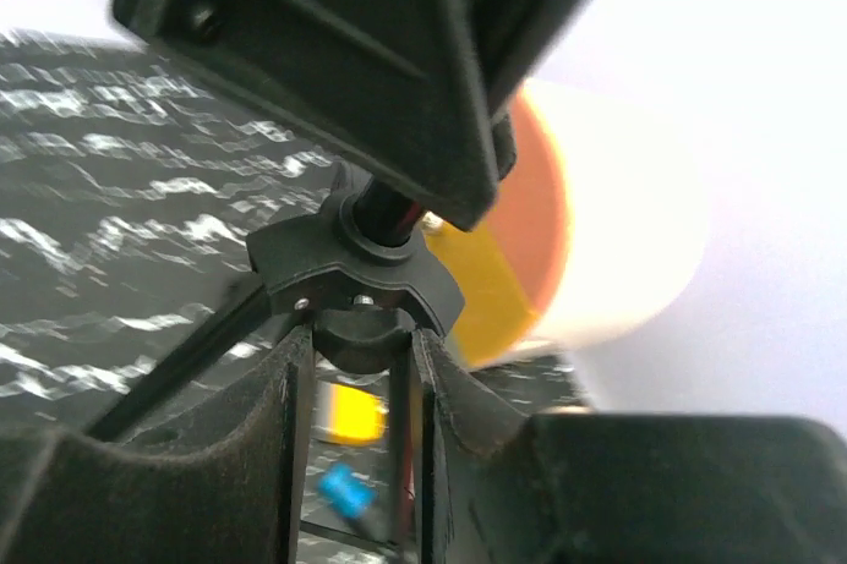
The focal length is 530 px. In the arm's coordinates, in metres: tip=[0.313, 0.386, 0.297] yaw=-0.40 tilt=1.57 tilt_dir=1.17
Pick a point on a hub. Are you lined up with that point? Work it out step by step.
Hub: pixel (354, 264)
Spot straight below the gripper: (362, 338)
Gap right in the image ≈ -0.008 m
Gap up in the image ≈ 0.016 m
Image right, in the arm's axes = (cos(yaw), sin(yaw)) = (cos(-0.40), sin(-0.40)) = (0.921, -0.389)
Image up, in the arm's axes = (-sin(yaw), cos(yaw)) = (0.389, 0.921)
Move = gap right · image right + gap up · image up = -0.008 · (0.921, -0.389) + 0.016 · (0.389, 0.921) = (-0.001, 0.018) m
Goal = tip + move = (0.313, 0.386) + (-0.001, 0.018) = (0.312, 0.404) m
Length of the move = √((-0.001)² + 0.018²) = 0.018 m
Lined up (within 0.02 m)? 0.018 < 0.02, so yes
